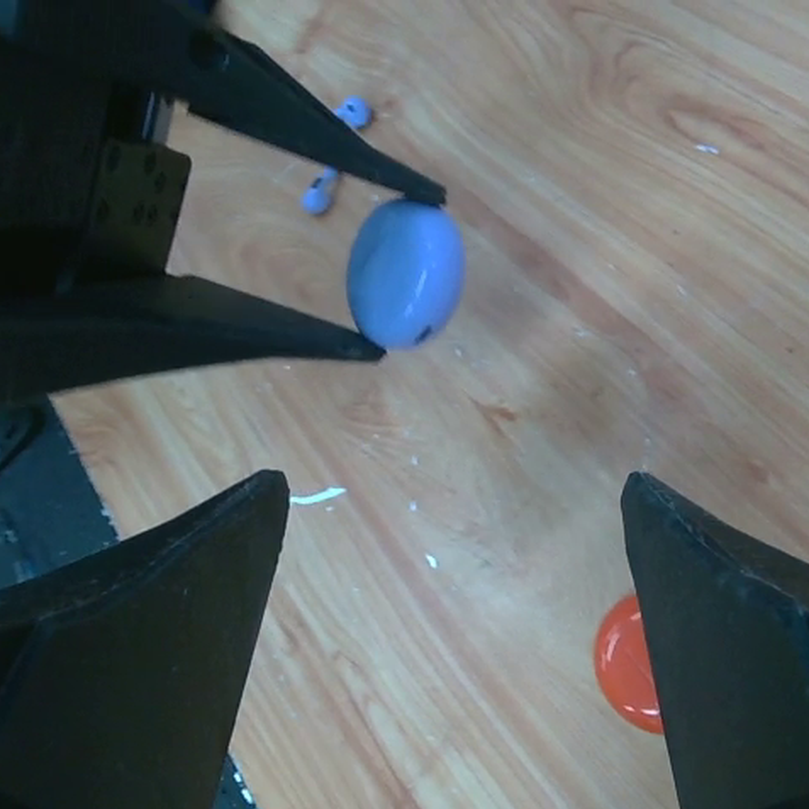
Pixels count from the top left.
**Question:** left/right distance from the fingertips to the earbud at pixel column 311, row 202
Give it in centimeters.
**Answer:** Left: 8.7 cm.

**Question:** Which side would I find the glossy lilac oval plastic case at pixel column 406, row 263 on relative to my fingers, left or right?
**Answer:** Left.

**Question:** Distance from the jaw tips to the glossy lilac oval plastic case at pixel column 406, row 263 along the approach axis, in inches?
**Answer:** 3.0 in.

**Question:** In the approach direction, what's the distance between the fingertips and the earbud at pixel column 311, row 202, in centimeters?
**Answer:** 23.4 cm.

